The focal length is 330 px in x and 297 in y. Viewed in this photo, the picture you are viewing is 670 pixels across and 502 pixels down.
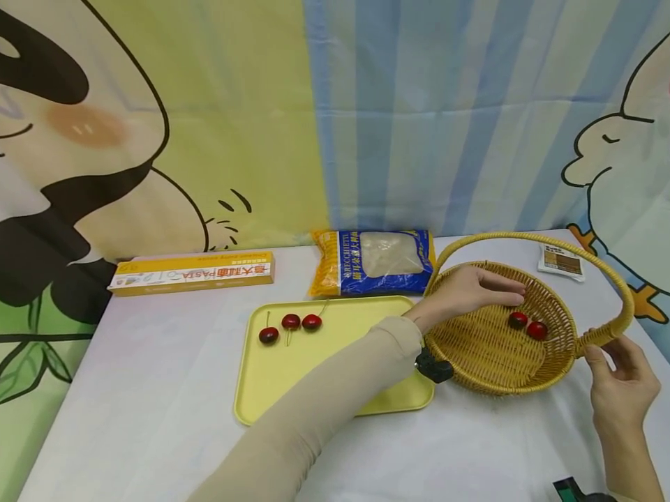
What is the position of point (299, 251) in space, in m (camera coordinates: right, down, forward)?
(-0.076, 0.001, 0.732)

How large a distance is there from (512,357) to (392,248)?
1.023ft

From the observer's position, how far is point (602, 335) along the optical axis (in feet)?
1.310

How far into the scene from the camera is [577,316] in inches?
24.98

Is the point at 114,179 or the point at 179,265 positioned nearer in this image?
the point at 114,179

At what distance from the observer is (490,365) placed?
20.64 inches

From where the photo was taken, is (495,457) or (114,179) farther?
(114,179)

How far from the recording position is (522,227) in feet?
2.388

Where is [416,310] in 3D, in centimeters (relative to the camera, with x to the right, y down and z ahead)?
(10.5, 8.6, 41.4)

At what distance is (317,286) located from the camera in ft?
2.020

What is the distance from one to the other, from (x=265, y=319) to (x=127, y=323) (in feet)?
0.786

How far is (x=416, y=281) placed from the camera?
616 mm

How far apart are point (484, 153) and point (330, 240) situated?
0.350m

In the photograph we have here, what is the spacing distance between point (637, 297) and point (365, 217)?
0.580 meters

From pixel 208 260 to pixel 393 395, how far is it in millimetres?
440

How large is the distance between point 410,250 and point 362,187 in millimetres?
170

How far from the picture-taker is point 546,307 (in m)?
0.546

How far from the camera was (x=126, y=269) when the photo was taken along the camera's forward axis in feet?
2.217

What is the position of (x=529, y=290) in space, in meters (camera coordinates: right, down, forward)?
(0.362, 0.083, 0.566)

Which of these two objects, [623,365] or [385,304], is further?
[385,304]

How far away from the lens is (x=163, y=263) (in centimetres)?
67.2
